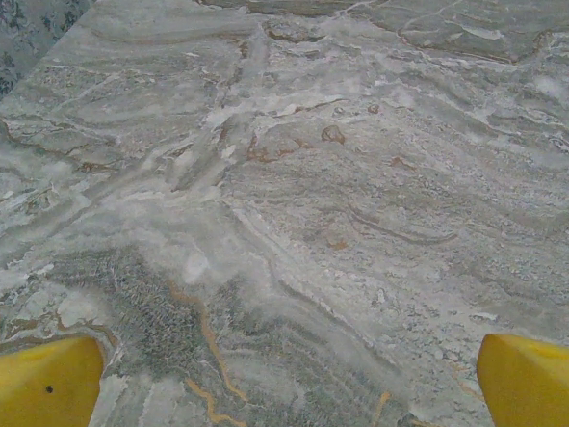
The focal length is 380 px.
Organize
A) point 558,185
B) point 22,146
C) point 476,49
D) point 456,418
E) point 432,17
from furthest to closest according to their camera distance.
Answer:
point 432,17 → point 476,49 → point 22,146 → point 558,185 → point 456,418

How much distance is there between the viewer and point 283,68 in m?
0.26

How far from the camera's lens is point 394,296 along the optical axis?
0.16 meters

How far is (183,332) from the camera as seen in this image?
155mm

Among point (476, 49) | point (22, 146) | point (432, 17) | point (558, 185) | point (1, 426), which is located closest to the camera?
point (1, 426)

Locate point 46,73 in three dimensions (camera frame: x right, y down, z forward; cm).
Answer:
(-18.0, -10.5, 28.2)

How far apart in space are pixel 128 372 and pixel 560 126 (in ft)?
0.83

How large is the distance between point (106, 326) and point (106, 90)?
0.583ft

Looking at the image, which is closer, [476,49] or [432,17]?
[476,49]

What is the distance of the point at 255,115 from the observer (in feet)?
0.77

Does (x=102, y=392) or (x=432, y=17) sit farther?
(x=432, y=17)

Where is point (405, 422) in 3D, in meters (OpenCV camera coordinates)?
(0.042, 0.073, 0.130)

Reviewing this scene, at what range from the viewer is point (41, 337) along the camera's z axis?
157 millimetres

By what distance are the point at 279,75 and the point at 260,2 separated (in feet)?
0.38

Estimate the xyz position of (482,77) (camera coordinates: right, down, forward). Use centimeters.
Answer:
(12.9, -8.8, 24.5)

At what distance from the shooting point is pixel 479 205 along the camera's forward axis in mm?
184

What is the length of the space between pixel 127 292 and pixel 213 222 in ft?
0.17

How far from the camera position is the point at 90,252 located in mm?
182

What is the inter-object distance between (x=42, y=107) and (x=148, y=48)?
90 mm

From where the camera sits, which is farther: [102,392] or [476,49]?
[476,49]

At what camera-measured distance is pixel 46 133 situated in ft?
0.79

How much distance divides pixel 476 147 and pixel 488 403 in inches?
6.07

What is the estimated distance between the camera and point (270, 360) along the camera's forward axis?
146 millimetres
